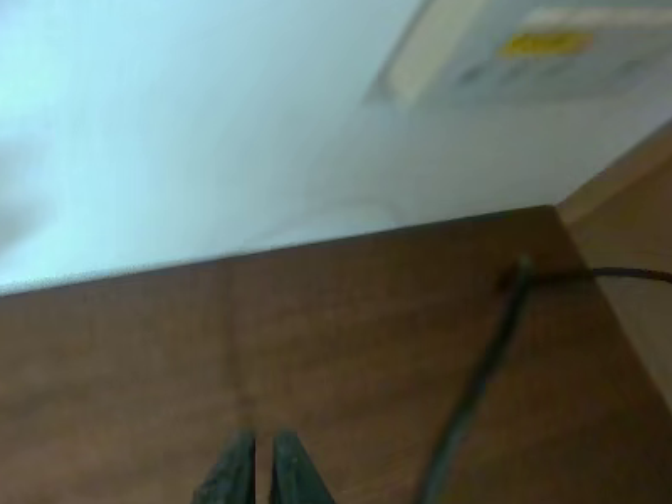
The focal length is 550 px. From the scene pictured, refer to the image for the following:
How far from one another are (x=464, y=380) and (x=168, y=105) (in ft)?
0.79

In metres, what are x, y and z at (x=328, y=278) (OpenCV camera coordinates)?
(-0.006, 0.016, 0.334)

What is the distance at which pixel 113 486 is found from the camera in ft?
0.77

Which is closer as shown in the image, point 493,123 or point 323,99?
point 323,99

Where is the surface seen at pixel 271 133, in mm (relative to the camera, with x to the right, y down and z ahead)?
(-27, -48, 222)

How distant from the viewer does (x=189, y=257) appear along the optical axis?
0.30 metres

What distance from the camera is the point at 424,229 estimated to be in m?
0.38

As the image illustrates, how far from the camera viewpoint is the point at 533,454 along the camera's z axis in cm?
33.4

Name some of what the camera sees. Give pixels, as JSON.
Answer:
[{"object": "thicker arm wire", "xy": [472, 407]}]

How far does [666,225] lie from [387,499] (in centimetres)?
26.3

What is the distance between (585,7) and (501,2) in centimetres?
3.9

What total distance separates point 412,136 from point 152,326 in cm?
16.2

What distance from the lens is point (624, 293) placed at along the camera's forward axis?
41.8 cm

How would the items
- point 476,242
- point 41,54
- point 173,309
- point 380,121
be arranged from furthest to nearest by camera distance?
point 476,242
point 173,309
point 380,121
point 41,54

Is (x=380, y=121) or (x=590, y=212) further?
(x=590, y=212)

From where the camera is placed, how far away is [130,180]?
0.21 m

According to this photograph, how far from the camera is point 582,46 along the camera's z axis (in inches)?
9.11

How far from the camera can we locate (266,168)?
0.805 feet
